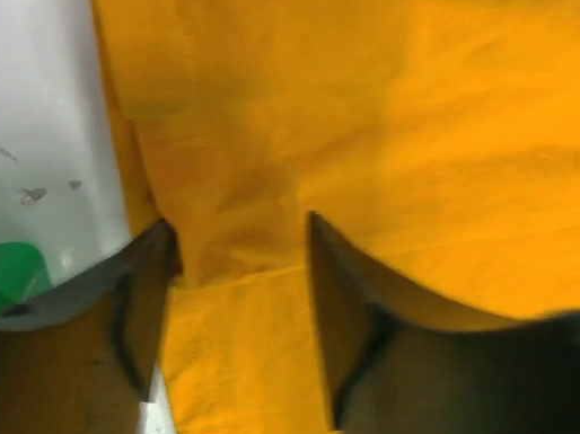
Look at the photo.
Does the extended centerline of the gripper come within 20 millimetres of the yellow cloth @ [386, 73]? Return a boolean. False
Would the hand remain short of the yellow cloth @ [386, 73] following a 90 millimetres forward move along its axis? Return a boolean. False
